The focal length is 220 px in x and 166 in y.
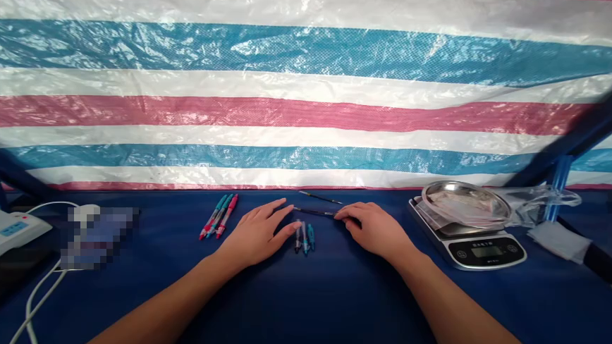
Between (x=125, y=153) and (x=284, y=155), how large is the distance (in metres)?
0.356

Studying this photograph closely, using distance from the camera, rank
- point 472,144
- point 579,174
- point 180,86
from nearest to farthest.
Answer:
1. point 180,86
2. point 472,144
3. point 579,174

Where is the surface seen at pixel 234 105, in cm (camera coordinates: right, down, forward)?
(-13.8, -16.7, 43.4)

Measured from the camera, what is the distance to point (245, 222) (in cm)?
39.8

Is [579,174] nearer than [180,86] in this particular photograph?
No

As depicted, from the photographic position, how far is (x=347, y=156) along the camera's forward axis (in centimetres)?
50.5

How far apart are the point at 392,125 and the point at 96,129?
23.18 inches

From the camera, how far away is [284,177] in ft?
1.759

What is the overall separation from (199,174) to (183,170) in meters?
0.038

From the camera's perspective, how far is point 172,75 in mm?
386

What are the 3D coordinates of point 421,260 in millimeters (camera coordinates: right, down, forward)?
(167, 170, 309)

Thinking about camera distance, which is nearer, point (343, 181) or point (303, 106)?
point (303, 106)

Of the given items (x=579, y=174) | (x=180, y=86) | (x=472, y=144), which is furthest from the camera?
(x=579, y=174)

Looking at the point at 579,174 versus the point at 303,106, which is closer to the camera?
the point at 303,106

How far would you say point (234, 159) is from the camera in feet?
1.685

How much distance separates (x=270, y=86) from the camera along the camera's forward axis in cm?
39.9

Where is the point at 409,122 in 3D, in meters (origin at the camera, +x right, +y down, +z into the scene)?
(0.198, -0.123, 0.426)

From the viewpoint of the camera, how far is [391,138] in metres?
0.468

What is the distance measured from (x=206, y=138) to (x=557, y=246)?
2.438 feet

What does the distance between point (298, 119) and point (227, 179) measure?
25.9cm

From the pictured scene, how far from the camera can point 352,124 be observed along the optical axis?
17.52 inches

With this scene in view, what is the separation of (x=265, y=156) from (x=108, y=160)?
14.06 inches

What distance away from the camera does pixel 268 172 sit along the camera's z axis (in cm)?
53.4
